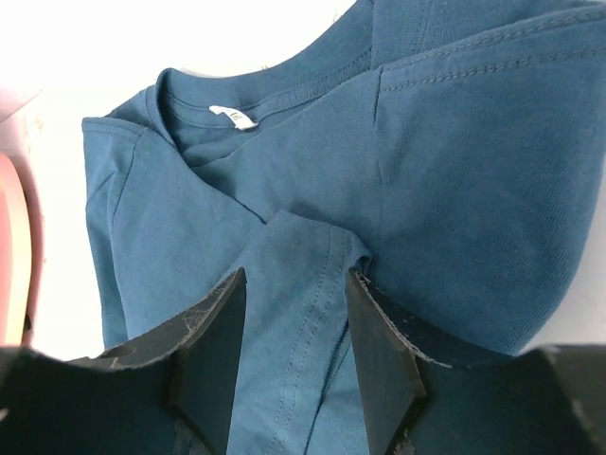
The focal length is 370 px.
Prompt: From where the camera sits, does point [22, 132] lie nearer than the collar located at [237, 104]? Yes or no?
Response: no

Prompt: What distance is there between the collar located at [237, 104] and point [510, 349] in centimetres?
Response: approximately 15.2 centimetres

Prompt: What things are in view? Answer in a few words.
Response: Blue garment, black gripper fingers, pink object, white surface

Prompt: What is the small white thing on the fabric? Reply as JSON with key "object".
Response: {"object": "clothing tag"}

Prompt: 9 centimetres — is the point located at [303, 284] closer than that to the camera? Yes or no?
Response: no

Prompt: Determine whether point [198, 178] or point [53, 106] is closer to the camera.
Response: point [198, 178]

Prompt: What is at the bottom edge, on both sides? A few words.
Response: Black gripper fingers

